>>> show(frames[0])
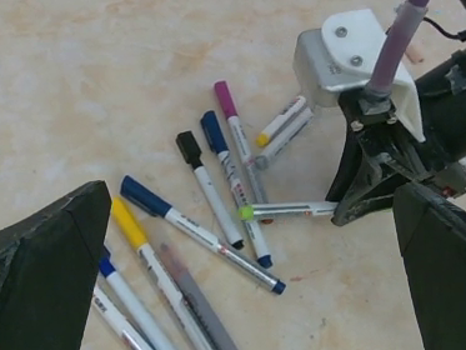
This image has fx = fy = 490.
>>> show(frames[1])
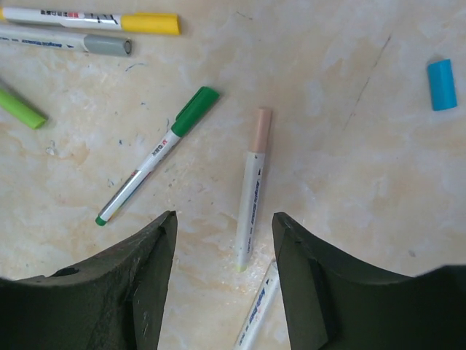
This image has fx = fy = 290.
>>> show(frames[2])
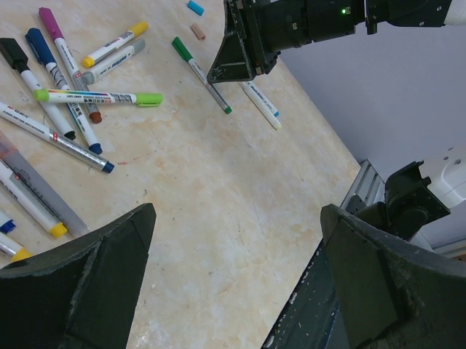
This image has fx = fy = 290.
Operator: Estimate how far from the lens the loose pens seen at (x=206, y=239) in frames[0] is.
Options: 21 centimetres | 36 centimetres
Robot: 36 centimetres
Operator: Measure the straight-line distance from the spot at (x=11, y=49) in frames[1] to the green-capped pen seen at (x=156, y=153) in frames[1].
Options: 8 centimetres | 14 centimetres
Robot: 14 centimetres
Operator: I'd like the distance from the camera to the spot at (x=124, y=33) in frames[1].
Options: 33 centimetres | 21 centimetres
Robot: 21 centimetres
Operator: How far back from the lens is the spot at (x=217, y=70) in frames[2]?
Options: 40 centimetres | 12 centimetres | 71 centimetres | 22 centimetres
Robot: 40 centimetres
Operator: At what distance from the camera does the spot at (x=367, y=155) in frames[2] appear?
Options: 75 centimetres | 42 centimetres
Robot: 75 centimetres
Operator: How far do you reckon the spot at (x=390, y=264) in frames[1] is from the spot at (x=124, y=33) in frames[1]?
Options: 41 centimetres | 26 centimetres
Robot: 26 centimetres
